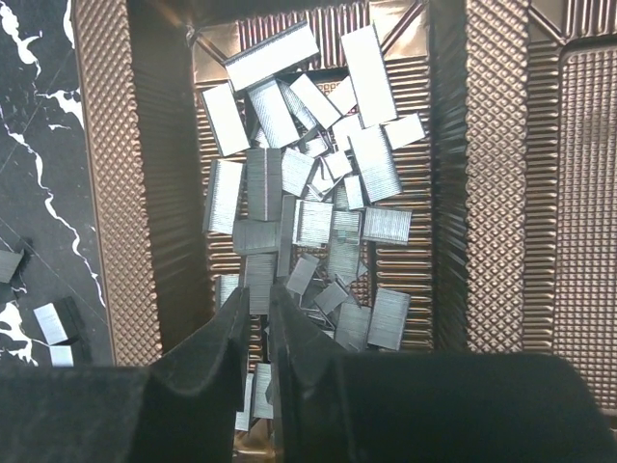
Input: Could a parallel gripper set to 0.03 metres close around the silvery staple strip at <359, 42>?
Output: Yes
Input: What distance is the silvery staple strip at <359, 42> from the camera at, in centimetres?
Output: The depth is 14.8 centimetres.
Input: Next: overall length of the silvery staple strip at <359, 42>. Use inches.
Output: I'd say 1.3 inches.
